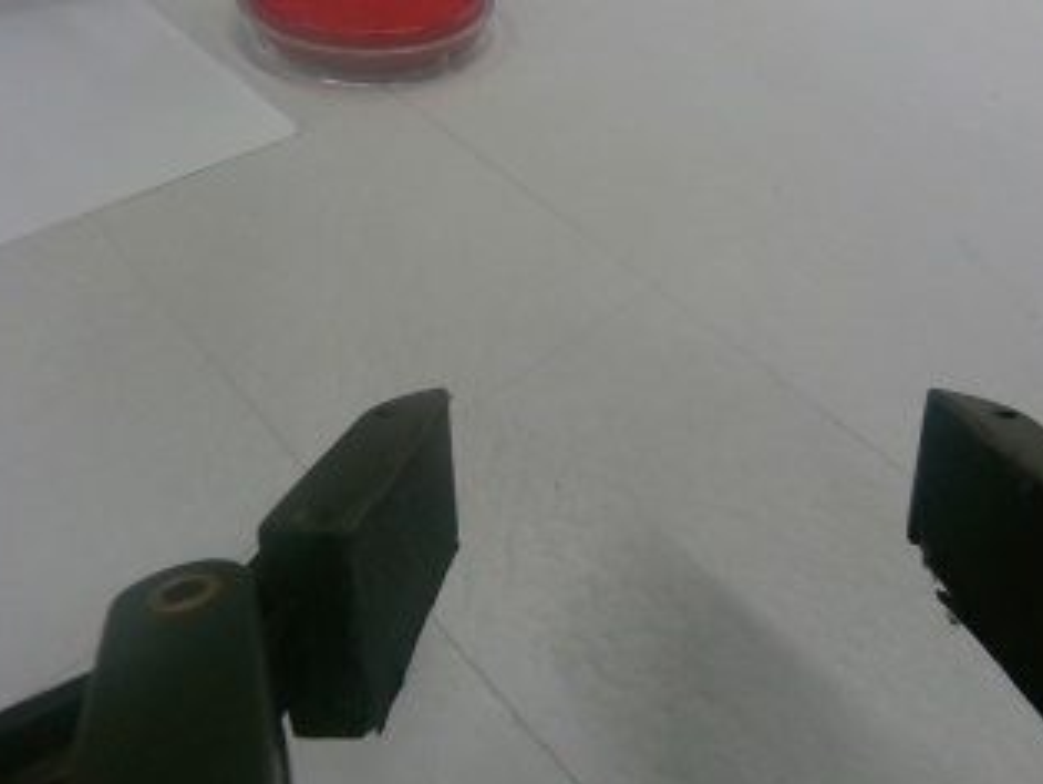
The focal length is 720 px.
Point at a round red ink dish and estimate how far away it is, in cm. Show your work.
Pixel: (343, 41)
Opposite edges: (257, 41), (483, 41)
Apparent size = 483 − 257 = 226 px
Real size ≈ 6.9 cm
Distance = focal length × real size ÷ apparent size = 720 × 6.9 ÷ 226 = 22.0 cm
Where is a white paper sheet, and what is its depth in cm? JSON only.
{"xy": [74, 104], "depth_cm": 19.9}
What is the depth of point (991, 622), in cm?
8.3
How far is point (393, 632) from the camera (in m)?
0.073
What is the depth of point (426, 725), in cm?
11.4
